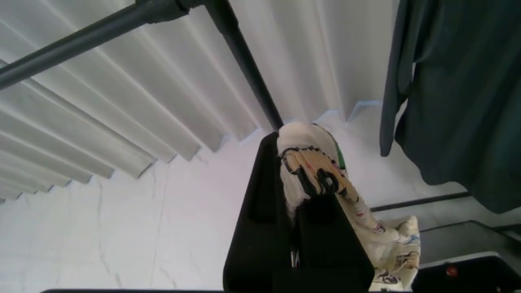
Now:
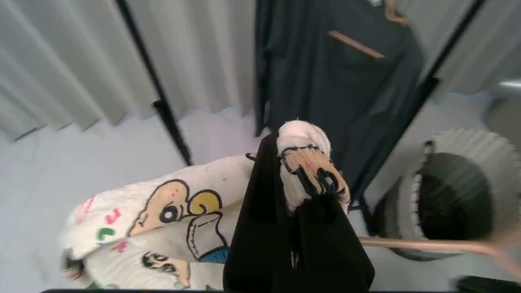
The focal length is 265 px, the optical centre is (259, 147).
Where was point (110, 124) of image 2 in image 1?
[210, 151]
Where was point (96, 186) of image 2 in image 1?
[212, 216]
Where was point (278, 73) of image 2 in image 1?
[437, 90]
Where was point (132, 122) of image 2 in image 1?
[230, 145]
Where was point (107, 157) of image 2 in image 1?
[215, 184]
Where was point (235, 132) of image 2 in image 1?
[341, 138]
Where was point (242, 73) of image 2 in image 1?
[344, 73]
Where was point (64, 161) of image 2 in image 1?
[179, 193]
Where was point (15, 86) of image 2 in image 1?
[130, 133]
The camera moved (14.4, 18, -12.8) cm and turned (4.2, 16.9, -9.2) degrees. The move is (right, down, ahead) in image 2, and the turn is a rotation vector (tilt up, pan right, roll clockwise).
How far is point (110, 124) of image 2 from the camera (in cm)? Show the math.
Match in image 1: (210, 151)
Lens distortion: small
With the camera's turn undone = (210, 151) rotated by (-4.2, -16.9, 9.2) degrees = (120, 156)
Parallax in y = 156 − 124 = 32 px
Pixels from centre = 156 − 147 = 9 px
Depth = (focal length × move down − pixels from centre × move ahead) ÷ parallax = (265 × 18 − 9 × (-12.8)) ÷ 32 = (4770 − (-115.2)) ÷ 32 = 4885.2 ÷ 32 = 152.7 cm
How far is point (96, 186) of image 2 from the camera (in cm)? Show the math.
Match in image 1: (212, 216)
Lens distortion: small
With the camera's turn undone = (212, 216) rotated by (-4.2, -16.9, 9.2) degrees = (108, 230)
Parallax in y = 230 − 186 = 44 px
Pixels from centre = 230 − 147 = 83 px
Depth = (focal length × move down − pixels from centre × move ahead) ÷ parallax = (265 × 18 − 83 × (-12.8)) ÷ 44 = (4770 − (-1062.4)) ÷ 44 = 5832.4 ÷ 44 = 132.6 cm
